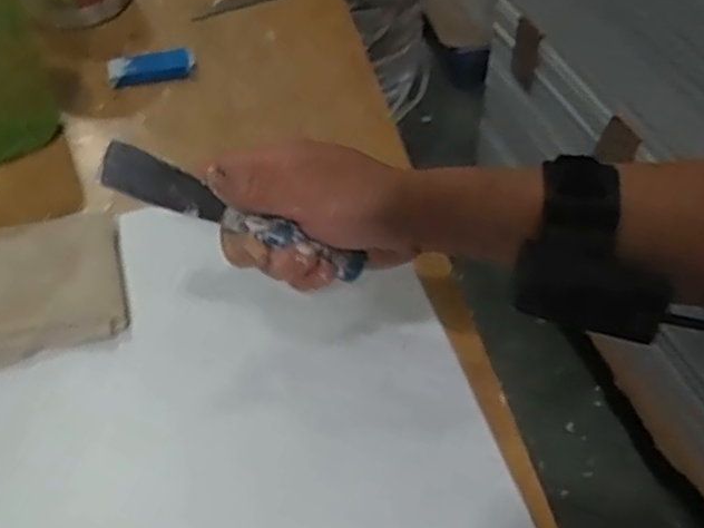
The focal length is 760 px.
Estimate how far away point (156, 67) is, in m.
0.61
